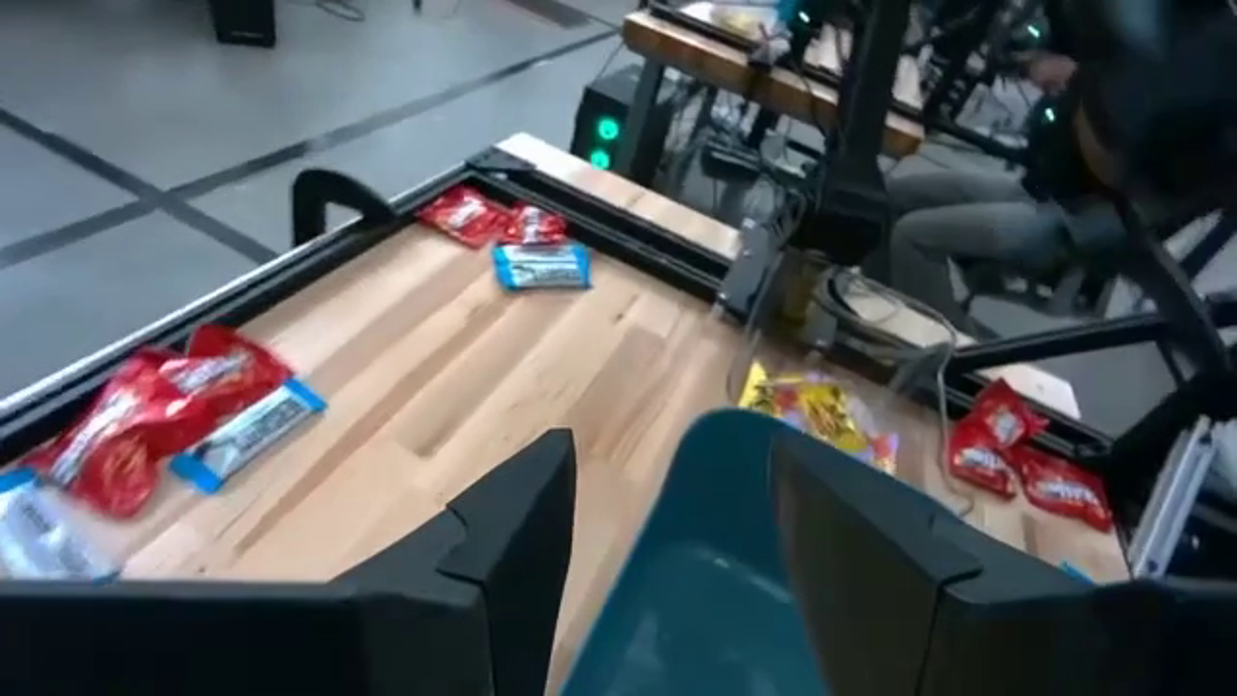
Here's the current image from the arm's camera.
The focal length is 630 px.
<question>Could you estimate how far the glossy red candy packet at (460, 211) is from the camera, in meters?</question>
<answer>About 0.654 meters</answer>
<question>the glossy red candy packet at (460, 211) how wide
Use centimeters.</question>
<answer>About 7.4 centimeters</answer>
